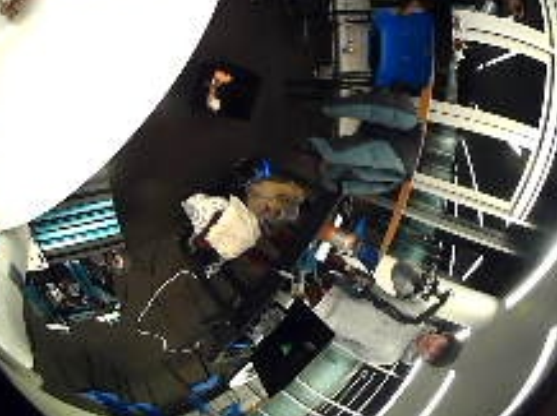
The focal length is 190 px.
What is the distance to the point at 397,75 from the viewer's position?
82.5 cm

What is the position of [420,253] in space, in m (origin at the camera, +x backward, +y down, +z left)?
(-3.122, 1.005, -2.562)

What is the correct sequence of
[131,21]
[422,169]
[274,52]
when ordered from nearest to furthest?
[131,21] → [274,52] → [422,169]

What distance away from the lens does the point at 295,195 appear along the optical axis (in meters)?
1.203

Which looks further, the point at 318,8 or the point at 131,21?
the point at 318,8

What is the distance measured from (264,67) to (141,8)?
1.256 meters

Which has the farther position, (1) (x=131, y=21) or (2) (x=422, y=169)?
(2) (x=422, y=169)

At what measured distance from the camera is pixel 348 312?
989 mm

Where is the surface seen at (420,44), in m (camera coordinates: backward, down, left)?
(-0.613, -0.791, -0.781)

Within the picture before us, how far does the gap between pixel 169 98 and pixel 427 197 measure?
3697 millimetres

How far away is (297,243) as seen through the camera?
0.910 metres

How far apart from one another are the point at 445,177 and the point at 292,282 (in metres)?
2.964

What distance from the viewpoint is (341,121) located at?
203.8 cm

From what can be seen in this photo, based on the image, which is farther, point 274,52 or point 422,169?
point 422,169

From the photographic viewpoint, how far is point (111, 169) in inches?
31.37

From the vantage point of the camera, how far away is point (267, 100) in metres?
1.342

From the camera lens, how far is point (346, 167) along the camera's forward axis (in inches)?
53.52

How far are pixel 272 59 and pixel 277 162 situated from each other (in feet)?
2.930

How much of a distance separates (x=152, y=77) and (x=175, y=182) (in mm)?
949

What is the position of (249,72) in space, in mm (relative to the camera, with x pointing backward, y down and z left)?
(-908, -759, 172)

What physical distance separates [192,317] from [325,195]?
1.974m

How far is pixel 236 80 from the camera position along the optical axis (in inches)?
38.09

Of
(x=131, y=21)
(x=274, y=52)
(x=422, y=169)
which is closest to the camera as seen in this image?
(x=131, y=21)
